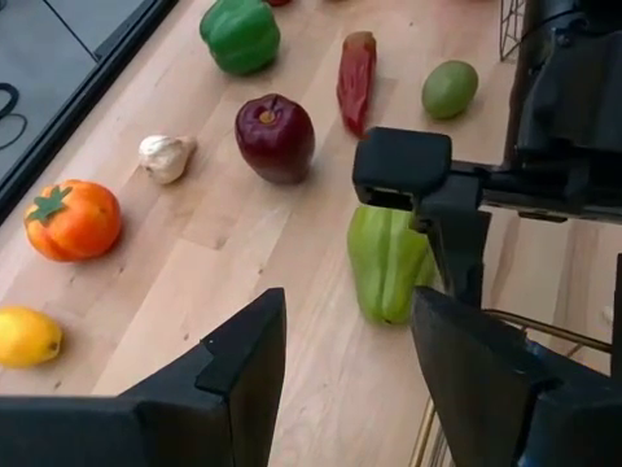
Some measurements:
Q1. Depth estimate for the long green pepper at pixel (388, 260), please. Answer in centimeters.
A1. Around 31.5 centimeters.

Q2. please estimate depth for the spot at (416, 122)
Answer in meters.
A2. Around 0.433 meters.

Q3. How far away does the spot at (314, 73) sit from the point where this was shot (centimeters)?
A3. Around 49.0 centimeters.

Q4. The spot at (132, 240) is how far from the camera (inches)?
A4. Around 16.4 inches.

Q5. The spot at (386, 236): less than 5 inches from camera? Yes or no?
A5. No.

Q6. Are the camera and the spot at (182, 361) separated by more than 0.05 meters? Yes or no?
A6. Yes.

